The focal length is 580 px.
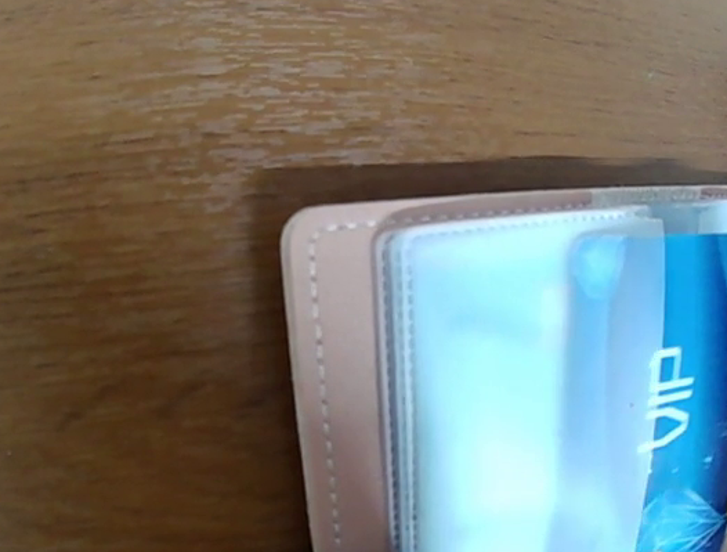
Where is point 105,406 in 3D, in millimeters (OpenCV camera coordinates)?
(-36, 18, 74)

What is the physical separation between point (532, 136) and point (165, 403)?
0.074 metres

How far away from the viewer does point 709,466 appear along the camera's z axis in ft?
0.355

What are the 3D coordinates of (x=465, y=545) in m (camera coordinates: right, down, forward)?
(0.017, 0.045, 0.089)

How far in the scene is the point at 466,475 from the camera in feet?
0.285

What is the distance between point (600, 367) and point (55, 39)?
9.9cm

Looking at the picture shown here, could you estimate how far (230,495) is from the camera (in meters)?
0.081

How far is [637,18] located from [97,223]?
0.114 m

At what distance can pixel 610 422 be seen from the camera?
0.095m

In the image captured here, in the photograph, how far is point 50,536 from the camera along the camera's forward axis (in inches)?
2.77

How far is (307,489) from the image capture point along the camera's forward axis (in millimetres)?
82

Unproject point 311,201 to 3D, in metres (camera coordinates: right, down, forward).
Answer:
(-0.007, -0.011, 0.083)

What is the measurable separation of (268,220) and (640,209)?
63mm

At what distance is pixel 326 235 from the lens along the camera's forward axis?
80 millimetres

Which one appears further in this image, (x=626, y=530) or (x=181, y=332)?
(x=626, y=530)

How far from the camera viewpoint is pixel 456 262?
82 millimetres

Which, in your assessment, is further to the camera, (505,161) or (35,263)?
(505,161)

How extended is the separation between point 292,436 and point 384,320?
0.023 m

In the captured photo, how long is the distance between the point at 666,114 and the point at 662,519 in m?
0.089

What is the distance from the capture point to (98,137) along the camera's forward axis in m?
0.071

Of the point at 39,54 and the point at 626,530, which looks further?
the point at 626,530
